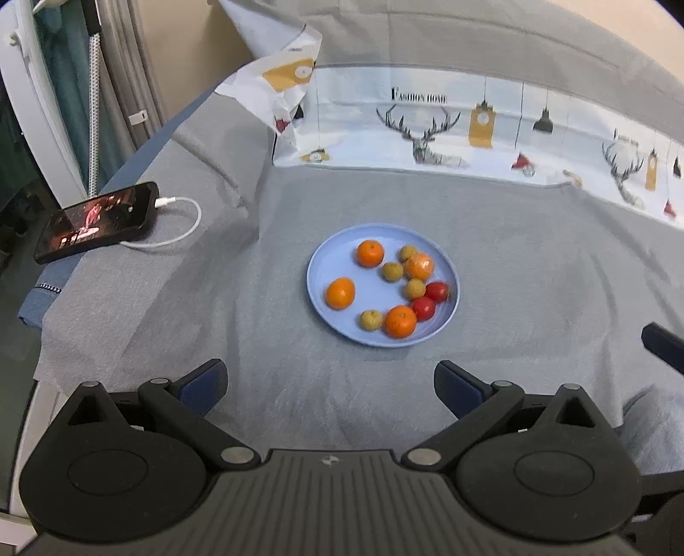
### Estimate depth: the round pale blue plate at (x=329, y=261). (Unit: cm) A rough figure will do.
41 cm.

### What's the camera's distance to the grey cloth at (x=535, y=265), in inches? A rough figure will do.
17 in.

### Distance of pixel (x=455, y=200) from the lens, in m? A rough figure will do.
0.51 m.

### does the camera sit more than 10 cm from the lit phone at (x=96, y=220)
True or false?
True.

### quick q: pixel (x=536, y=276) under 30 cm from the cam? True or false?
False.

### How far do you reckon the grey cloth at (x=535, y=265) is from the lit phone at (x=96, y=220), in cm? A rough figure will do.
57 cm.

